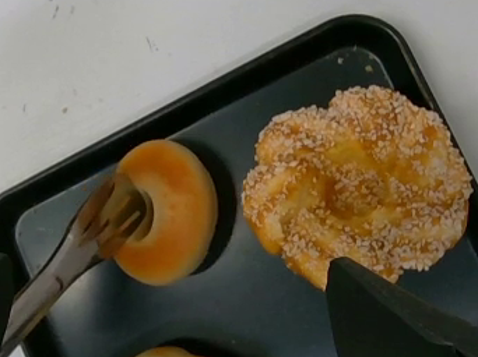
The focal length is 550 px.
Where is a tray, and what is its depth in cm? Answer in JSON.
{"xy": [302, 314], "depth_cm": 38.3}
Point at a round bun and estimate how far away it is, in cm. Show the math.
Pixel: (167, 211)
Endpoints: (149, 283), (176, 142)
Size in pixels = √((176 - 149)² + (283 - 142)²) = 144 px
Physical size ≈ 9.7 cm
Depth = focal length · physical size / size in pixels = 550 · 9.7 / 144 = 37.0 cm
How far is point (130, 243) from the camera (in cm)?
37.2
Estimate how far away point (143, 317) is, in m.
0.416
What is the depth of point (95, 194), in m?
0.363
